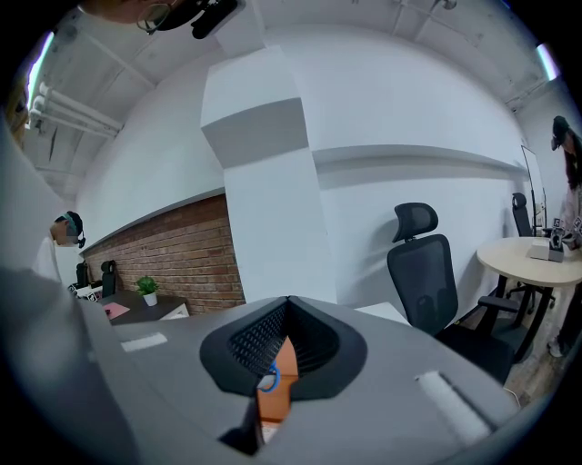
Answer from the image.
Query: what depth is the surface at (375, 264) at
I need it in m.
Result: I'd say 0.710 metres.
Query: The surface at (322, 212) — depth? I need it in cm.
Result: It's 54.0 centimetres away.
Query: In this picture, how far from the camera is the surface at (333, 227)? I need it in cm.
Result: The depth is 72.7 centimetres.
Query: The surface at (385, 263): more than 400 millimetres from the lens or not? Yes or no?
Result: Yes
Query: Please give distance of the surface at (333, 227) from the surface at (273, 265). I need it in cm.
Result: Roughly 38.0 centimetres in a straight line.
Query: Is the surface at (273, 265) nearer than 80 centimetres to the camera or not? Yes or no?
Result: Yes
